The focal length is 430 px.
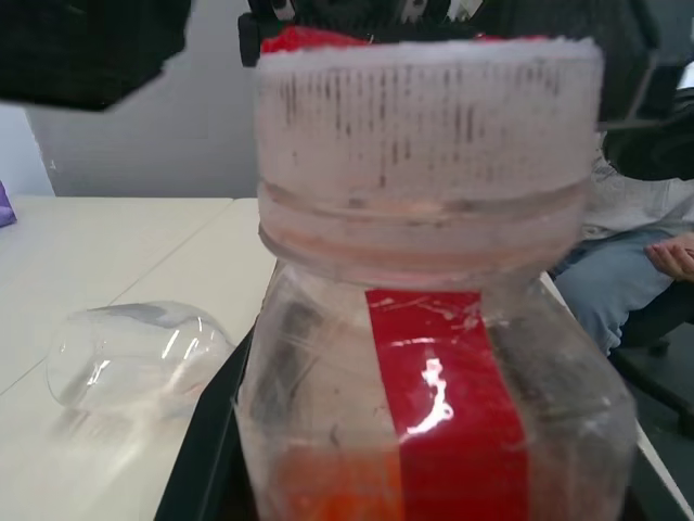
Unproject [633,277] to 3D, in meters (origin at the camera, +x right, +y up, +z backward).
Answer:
(0.596, -0.033, -0.885)

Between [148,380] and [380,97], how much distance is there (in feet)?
0.893

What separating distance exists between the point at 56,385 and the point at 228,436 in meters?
0.291

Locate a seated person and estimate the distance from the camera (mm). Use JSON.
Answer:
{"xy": [640, 270], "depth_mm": 886}

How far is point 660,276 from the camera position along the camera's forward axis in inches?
34.77

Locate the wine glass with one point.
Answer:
(131, 353)

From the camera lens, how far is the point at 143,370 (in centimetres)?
29.2

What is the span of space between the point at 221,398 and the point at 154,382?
24.8 centimetres

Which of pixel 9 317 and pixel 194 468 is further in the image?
pixel 9 317

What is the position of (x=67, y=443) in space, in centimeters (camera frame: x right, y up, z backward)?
(-16.2, -10.5, -24.4)

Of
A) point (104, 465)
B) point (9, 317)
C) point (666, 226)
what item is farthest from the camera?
point (666, 226)

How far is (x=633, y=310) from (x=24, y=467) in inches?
40.69

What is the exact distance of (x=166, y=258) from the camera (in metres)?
0.466

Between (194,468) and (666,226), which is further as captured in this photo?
(666,226)

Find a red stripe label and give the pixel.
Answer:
[444, 401]

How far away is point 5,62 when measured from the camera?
0.080 meters

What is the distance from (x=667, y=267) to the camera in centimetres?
86.6

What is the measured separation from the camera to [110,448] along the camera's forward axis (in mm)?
239

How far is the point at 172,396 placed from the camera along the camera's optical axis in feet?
0.890

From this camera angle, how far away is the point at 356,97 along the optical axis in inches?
3.13
